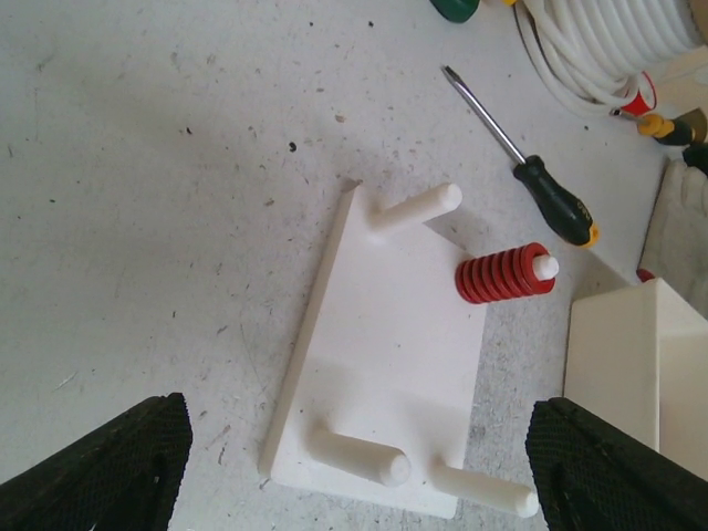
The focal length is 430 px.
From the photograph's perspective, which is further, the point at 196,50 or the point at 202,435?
the point at 196,50

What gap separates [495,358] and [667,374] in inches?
7.07

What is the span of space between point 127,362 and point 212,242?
0.210 ft

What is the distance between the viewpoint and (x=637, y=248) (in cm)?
47.8

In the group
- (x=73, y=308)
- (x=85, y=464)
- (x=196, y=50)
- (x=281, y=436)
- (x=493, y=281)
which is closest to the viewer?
(x=85, y=464)

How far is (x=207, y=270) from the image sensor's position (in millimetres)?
201

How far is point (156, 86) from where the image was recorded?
20.3 centimetres

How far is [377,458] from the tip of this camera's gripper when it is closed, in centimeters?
7.2

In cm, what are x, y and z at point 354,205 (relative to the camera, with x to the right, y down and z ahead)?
(-0.4, -3.6, 23.9)

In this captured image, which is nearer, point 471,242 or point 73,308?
point 73,308

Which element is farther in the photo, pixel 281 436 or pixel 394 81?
pixel 394 81

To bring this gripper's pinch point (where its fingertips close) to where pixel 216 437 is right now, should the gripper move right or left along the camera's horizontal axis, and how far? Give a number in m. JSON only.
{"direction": "left", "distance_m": 0.065}

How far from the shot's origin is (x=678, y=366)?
36.1 centimetres

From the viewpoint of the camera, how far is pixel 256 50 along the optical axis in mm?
239

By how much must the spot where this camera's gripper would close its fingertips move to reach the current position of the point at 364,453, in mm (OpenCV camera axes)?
(1, 36, 69)

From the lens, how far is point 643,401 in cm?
28.8

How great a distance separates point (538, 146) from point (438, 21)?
0.464 ft

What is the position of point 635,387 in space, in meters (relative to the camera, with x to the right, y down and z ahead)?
(0.190, 0.081, 0.296)

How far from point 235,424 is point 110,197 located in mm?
114

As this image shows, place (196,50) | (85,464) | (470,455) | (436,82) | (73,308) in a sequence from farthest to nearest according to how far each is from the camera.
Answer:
1. (436,82)
2. (470,455)
3. (196,50)
4. (73,308)
5. (85,464)

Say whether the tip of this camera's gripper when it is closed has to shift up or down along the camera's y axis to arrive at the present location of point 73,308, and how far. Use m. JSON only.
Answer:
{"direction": "up", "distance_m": 0.019}

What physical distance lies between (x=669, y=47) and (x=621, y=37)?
45 mm

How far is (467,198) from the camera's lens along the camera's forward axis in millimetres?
322

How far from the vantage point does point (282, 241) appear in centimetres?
22.7

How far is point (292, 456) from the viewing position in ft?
0.634

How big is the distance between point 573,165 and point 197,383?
1.313ft

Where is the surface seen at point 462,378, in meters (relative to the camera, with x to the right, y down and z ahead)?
(0.062, 0.066, 0.263)
